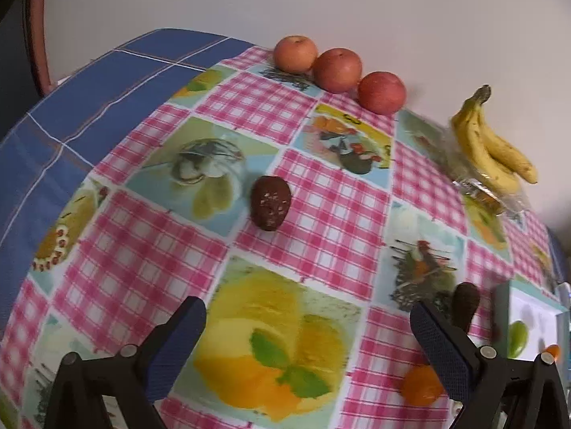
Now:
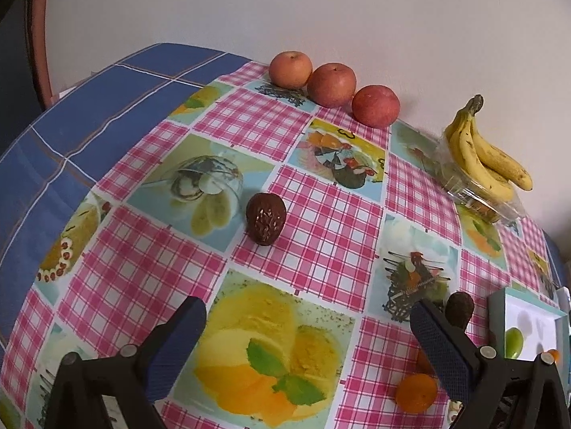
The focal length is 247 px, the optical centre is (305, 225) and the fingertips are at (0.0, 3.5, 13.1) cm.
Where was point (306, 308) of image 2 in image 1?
[312, 297]
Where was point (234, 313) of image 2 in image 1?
[237, 301]
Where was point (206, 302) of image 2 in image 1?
[207, 291]
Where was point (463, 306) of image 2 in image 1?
[469, 298]
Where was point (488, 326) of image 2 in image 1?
[493, 319]
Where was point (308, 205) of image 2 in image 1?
[314, 190]
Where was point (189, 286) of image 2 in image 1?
[190, 273]
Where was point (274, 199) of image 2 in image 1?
[279, 182]
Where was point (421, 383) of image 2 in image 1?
[428, 376]
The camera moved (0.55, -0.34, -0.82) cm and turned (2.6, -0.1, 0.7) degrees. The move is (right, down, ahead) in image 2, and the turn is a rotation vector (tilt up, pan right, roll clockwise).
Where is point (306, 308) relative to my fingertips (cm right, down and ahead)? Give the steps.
Match in image 1: (312, 297)
Lens distortion: small
Corrected for the turn = (312, 297) rotated by (-2.6, 0.1, -0.7) degrees = (313, 309)
Disparity in x = 313 − 306 = 7 px, too small to triangulate
Depth by eye ≈ 19.0 cm
Right of the camera ≈ 0.1 cm
Down from the camera ≈ 6.7 cm
From the fingertips = (right, down, depth) − fingertips = (0.1, 6.7, 19.0) − (0.0, 3.5, 13.1) = (0.1, 3.2, 5.9) cm
Between the fingers? no
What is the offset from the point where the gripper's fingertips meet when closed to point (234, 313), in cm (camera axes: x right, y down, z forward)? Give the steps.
Match in image 1: (237, 301)
Lens distortion: small
Corrected for the turn = (237, 301) rotated by (-2.6, 0.1, -0.7) degrees = (237, 314)
Disparity in x = 237 − 234 = 3 px, too small to triangulate
Depth by eye ≈ 17.2 cm
Right of the camera ≈ -5.3 cm
Down from the camera ≈ 6.6 cm
From the fingertips = (right, down, depth) − fingertips = (-5.3, 6.6, 17.2) − (0.0, 3.5, 13.1) = (-5.3, 3.1, 4.1) cm
Between the fingers? no
